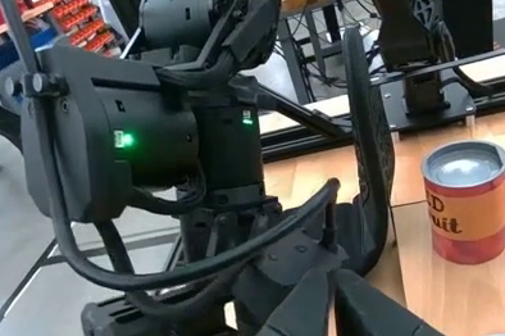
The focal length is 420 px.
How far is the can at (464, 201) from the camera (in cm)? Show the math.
Real size ≈ 10.3 cm
Edges: (464, 141), (464, 263)
Size in pixels = 263 − 141 = 122 px
Depth = focal length × real size / size in pixels = 420 × 10.3 / 122 = 35.5 cm
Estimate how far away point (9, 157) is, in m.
3.95
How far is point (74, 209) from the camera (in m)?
0.19
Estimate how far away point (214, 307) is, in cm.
24.3
